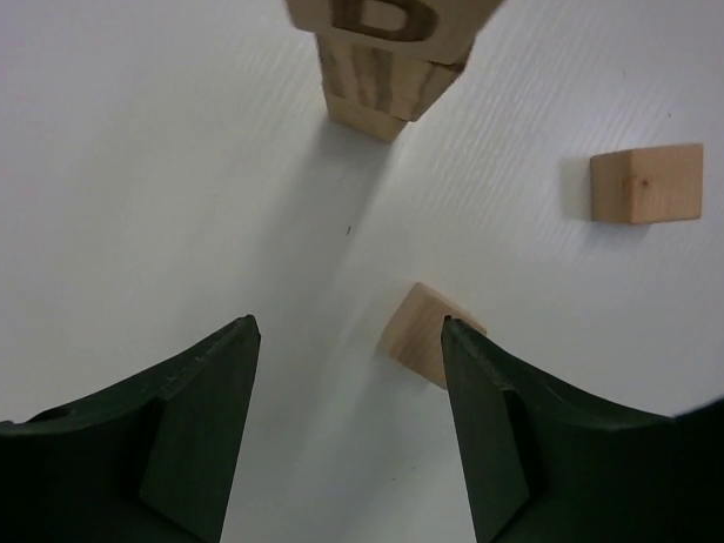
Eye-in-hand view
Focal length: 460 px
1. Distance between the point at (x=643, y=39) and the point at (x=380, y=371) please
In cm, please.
Just about 18.7 cm.
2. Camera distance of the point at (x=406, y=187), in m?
Somewhere near 0.203 m.
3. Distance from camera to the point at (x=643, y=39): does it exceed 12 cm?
yes
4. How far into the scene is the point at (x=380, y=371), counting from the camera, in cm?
I'd say 21.5 cm.
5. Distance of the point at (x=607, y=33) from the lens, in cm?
The depth is 19.5 cm.
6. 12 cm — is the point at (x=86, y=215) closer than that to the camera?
no
